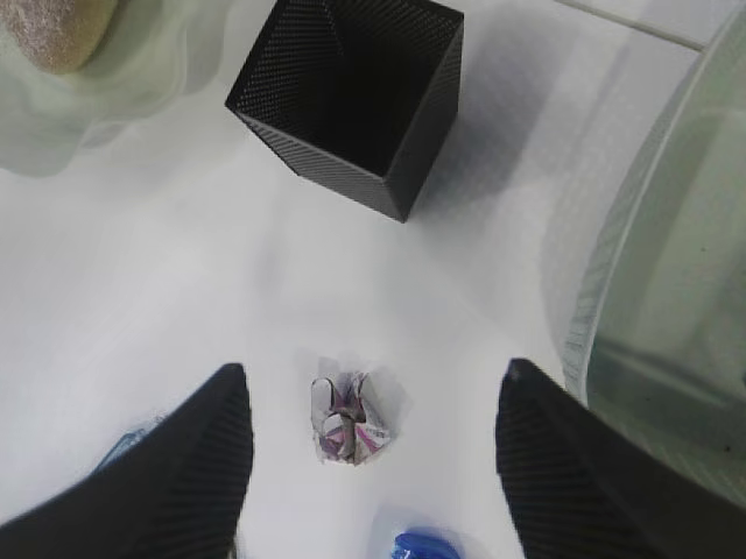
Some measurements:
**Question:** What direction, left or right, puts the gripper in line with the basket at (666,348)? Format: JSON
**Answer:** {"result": "right"}

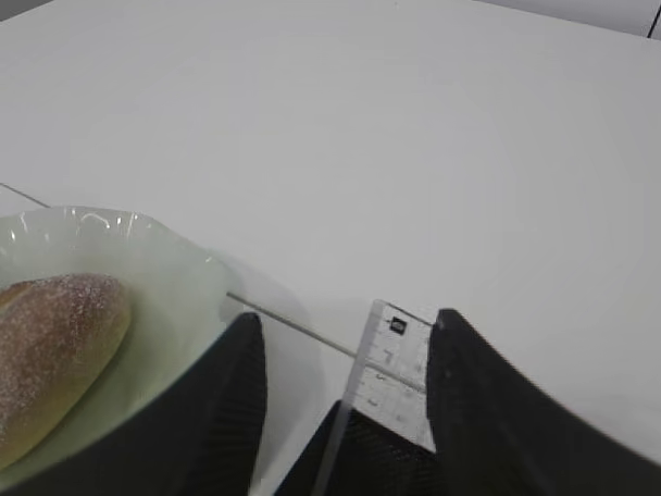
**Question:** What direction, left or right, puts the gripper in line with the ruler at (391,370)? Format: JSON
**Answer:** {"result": "right"}

